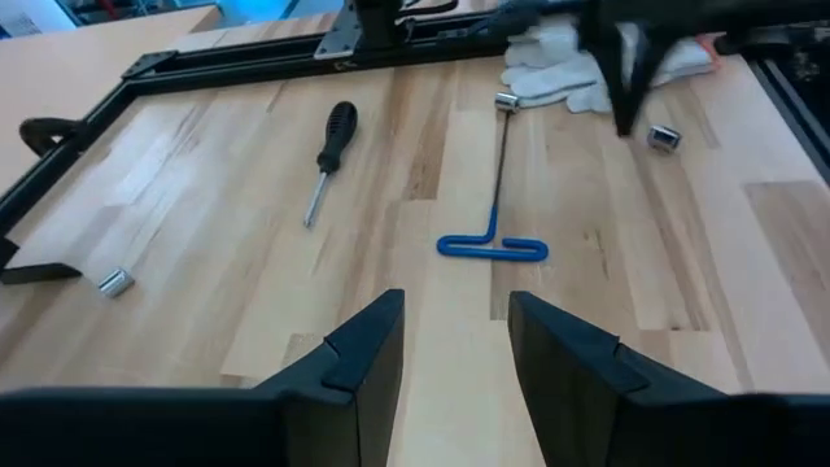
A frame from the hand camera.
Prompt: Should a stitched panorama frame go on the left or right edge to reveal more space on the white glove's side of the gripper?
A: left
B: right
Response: B

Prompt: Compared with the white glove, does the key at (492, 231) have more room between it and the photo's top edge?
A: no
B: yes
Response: B

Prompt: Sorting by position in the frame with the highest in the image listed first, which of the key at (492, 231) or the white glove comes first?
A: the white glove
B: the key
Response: A

